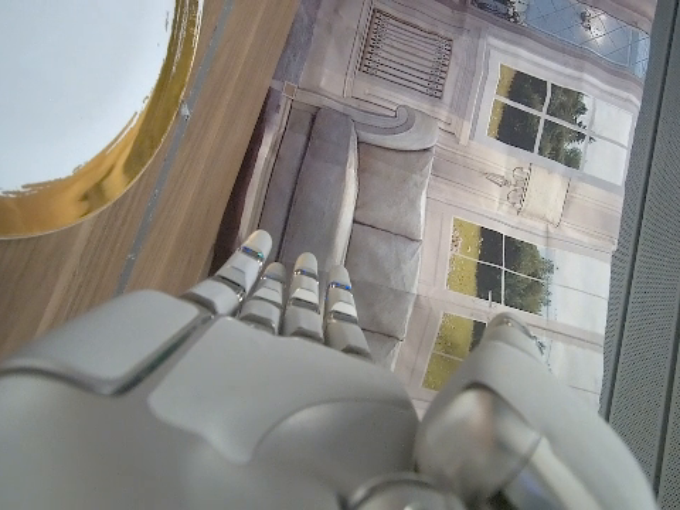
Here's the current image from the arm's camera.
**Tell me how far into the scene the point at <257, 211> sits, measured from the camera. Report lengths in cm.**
Roughly 59.8 cm.

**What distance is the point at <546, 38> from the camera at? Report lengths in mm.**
Roughly 700 mm.

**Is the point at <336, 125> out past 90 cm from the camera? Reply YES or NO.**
NO.

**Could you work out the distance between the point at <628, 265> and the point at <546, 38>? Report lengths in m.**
Roughly 1.087 m.

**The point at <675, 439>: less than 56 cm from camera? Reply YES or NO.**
NO.

